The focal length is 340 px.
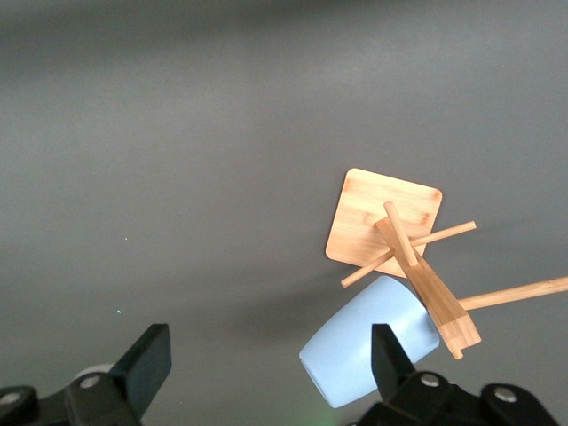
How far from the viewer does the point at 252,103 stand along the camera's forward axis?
1.861 ft

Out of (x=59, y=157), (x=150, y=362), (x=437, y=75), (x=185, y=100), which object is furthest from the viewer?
(x=59, y=157)

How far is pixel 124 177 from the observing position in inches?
24.16

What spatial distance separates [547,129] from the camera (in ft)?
1.744

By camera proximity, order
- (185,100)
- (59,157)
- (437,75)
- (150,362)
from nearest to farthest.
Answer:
(150,362) < (437,75) < (185,100) < (59,157)

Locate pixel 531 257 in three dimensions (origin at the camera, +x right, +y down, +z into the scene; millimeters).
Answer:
(411, 73, 572)

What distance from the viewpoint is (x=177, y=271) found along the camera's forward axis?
0.640m

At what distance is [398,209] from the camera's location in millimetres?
567

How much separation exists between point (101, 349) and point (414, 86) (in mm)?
763

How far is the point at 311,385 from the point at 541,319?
42.7 cm

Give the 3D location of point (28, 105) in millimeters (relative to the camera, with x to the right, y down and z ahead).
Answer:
(-458, -194, 604)

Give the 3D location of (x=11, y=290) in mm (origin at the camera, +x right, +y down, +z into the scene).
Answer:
(-553, 153, 683)

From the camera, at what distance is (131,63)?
0.573 metres

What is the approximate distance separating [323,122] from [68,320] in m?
0.630

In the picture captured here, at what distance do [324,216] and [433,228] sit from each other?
0.606 feet

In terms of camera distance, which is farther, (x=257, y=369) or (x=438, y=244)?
(x=257, y=369)

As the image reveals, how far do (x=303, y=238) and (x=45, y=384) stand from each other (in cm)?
63.7

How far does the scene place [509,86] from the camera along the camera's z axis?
52.5cm

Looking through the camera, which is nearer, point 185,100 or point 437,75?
point 437,75

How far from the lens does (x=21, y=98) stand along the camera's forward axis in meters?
0.603

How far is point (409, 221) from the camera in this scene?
569mm

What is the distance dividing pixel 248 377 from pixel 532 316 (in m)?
0.526
